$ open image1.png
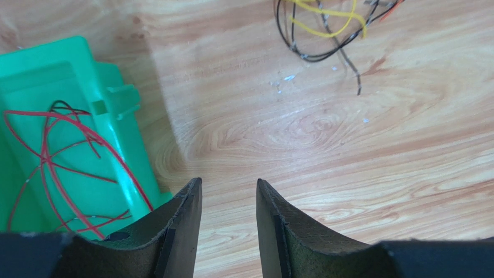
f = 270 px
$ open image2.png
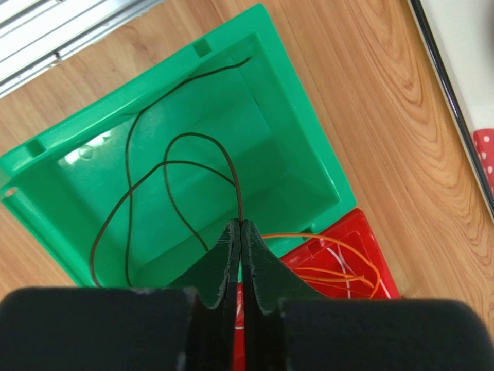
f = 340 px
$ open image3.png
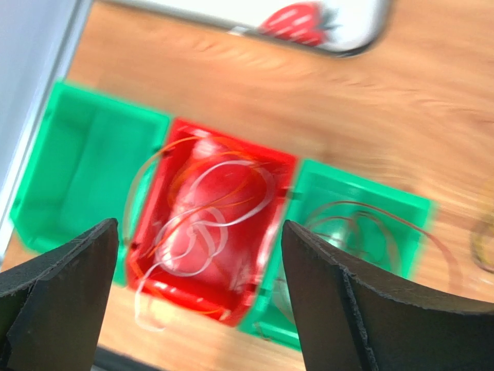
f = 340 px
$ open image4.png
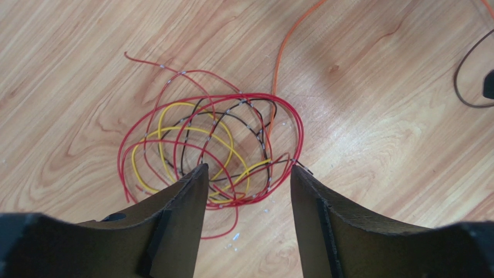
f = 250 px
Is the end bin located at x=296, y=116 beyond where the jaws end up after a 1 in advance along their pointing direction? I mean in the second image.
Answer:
yes
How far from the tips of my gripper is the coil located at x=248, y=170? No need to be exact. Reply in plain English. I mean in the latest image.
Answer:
The gap is 3 in.
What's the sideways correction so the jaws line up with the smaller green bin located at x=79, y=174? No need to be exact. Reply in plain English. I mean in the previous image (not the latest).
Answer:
Estimate: 6 in left.
